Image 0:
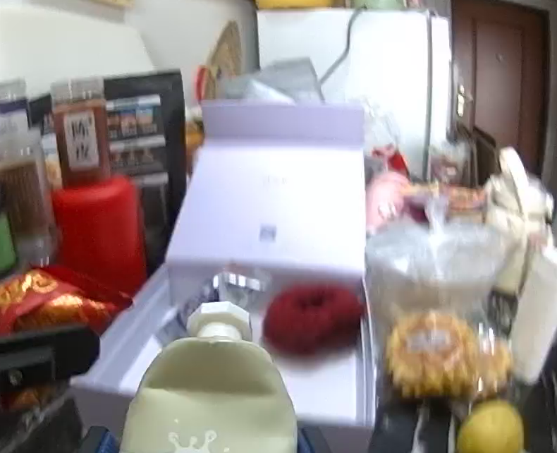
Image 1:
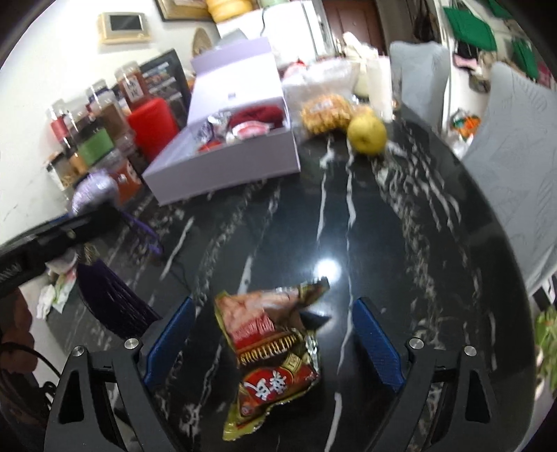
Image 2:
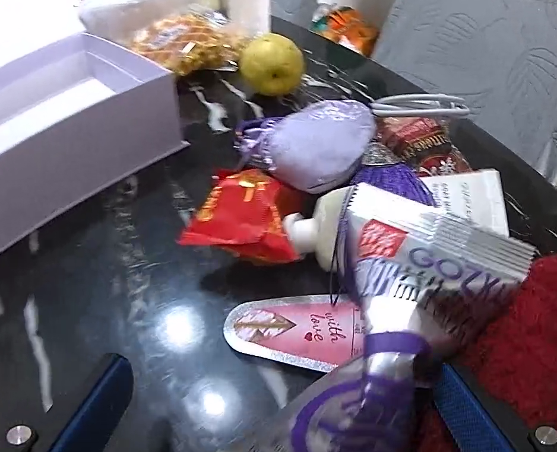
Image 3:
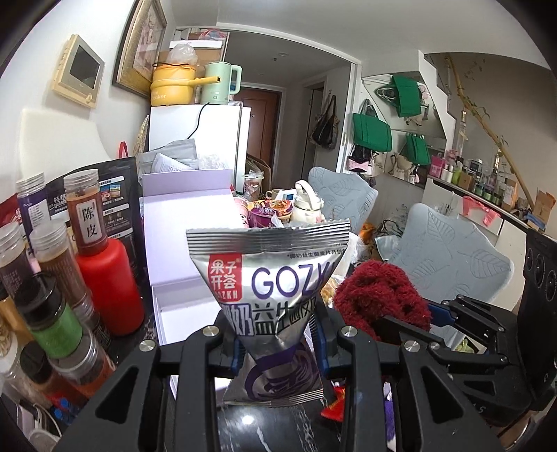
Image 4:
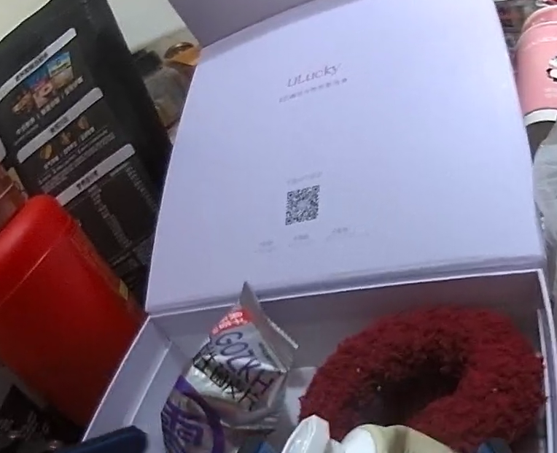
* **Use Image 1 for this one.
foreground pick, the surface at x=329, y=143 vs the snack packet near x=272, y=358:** the snack packet near x=272, y=358
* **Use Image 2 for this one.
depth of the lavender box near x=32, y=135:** 16 centimetres
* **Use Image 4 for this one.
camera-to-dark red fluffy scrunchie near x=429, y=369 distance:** 15 centimetres
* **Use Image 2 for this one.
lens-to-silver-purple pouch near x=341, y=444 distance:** 8 centimetres
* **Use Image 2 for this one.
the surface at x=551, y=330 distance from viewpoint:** 8 centimetres
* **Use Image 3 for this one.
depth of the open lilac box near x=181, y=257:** 38 centimetres
